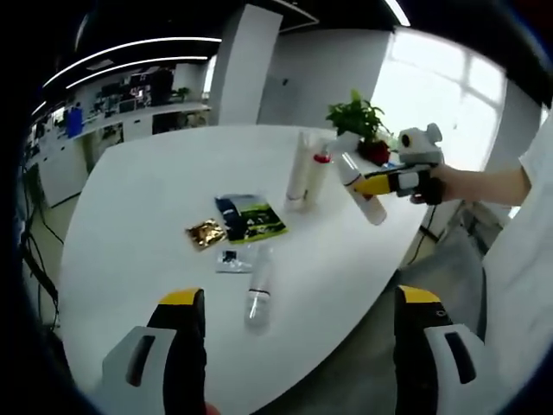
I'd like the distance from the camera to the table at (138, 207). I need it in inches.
Close to 12.0 inches.
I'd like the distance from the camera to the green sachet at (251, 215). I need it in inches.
Close to 14.6 inches.
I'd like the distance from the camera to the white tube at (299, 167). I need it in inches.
Close to 14.1 inches.
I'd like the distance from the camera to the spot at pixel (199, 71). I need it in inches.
Close to 145.2 inches.
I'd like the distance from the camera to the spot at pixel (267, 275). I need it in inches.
Close to 9.6 inches.
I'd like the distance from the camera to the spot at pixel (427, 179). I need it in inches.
Close to 9.0 inches.
